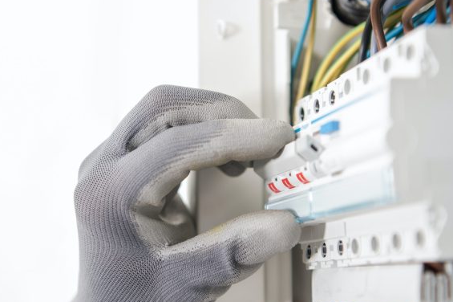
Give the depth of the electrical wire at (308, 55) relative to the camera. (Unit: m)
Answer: Roughly 0.483 meters from the viewpoint.
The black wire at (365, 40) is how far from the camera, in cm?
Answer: 41.5 centimeters from the camera.
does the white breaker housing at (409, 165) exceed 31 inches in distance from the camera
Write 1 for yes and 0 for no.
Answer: 0
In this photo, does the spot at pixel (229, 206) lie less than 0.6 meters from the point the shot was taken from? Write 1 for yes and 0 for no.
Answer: 1
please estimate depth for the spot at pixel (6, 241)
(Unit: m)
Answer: The camera is 0.596 meters from the spot at pixel (6, 241).
